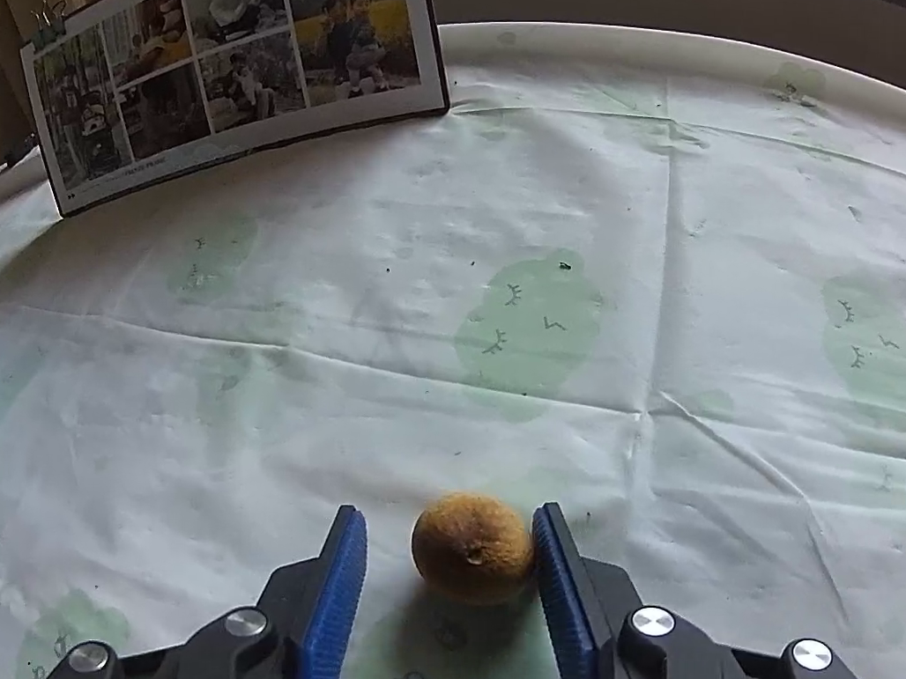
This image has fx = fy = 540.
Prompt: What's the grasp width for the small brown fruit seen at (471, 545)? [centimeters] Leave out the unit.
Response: 2.5

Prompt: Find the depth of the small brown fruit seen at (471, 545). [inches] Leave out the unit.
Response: 4.2

